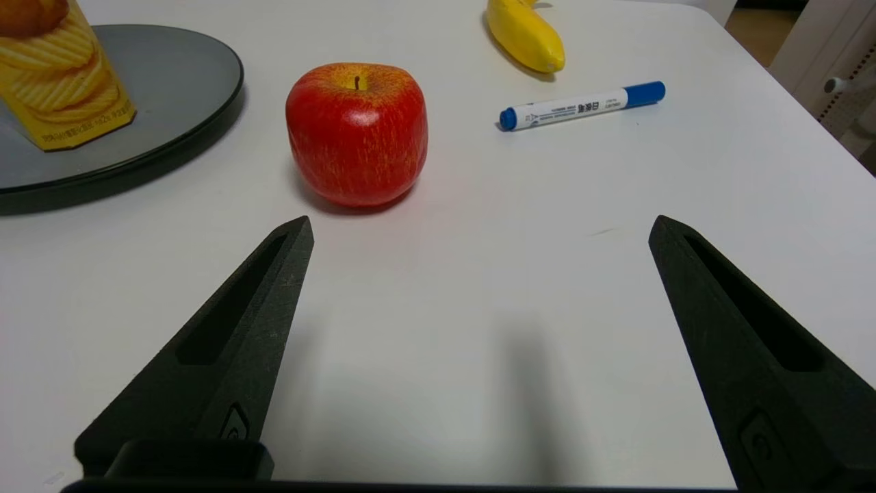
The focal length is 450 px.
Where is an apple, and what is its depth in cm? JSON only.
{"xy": [357, 127], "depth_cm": 21.6}
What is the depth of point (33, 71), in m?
0.240
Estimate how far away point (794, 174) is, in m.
0.311
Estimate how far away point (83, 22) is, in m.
0.251
